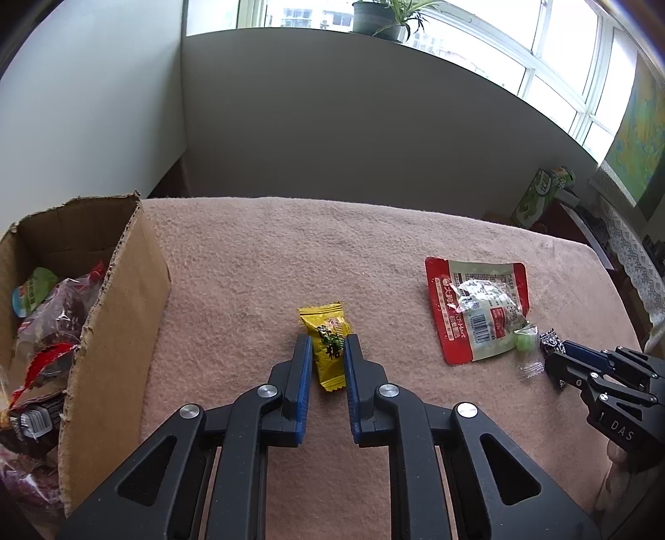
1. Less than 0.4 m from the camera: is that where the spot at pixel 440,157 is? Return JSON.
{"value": false}
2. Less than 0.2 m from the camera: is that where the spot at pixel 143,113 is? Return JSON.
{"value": false}
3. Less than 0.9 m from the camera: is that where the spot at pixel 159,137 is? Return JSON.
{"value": true}
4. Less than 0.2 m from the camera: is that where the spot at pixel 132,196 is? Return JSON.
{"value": true}
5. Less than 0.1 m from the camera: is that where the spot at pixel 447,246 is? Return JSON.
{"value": false}
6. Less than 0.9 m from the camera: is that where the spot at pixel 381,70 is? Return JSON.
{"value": true}
